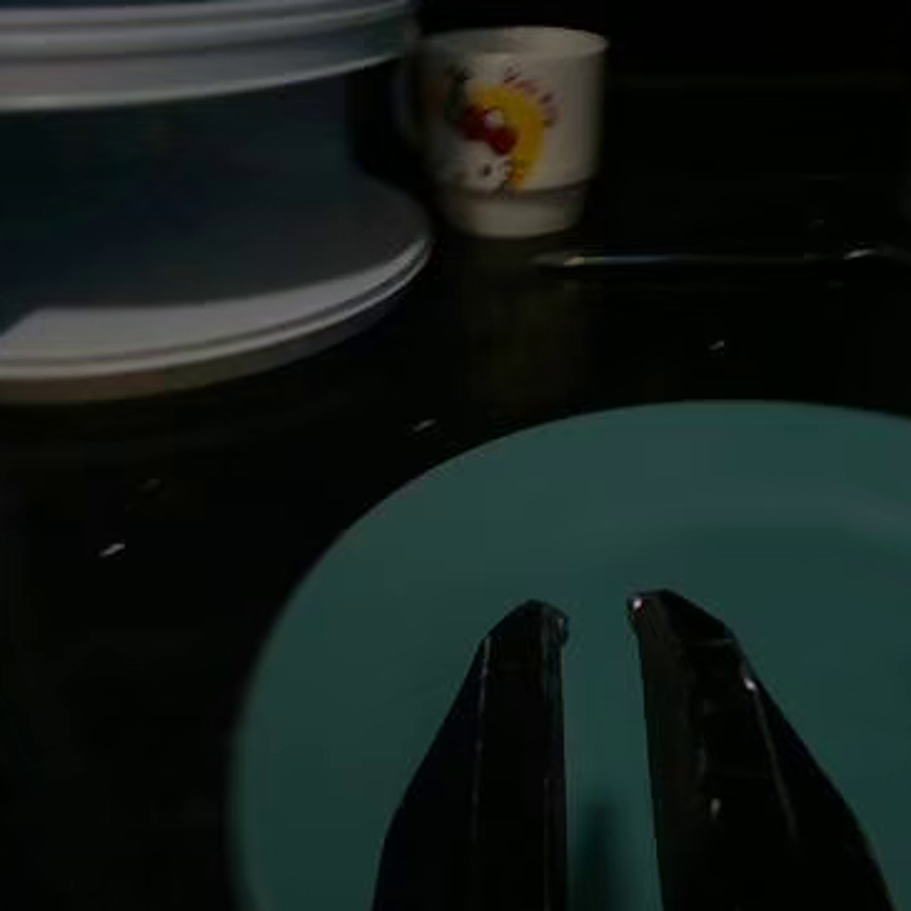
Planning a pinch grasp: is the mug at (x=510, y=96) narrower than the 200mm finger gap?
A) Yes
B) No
A

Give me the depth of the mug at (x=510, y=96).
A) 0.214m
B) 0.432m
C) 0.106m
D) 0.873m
B

